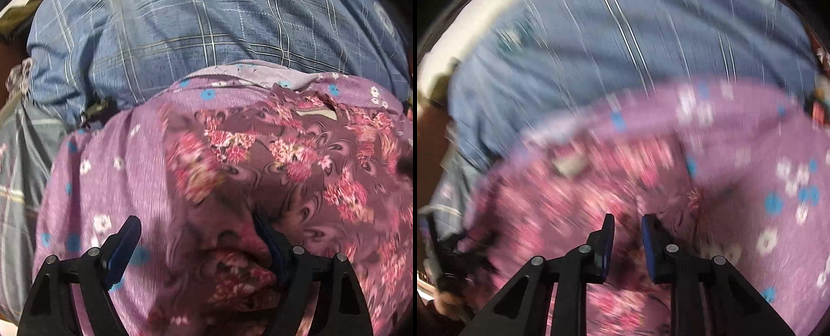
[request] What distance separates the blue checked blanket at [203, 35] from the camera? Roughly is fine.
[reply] About 210 mm.
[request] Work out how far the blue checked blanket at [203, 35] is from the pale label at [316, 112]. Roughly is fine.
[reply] About 207 mm.
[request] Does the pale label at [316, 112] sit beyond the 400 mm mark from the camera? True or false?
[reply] False.
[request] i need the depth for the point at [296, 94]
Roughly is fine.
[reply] About 189 mm.
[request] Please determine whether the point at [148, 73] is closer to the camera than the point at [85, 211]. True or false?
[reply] False.
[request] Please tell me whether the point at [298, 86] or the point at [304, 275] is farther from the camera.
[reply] The point at [298, 86].
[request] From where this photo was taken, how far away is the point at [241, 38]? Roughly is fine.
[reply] About 212 mm.
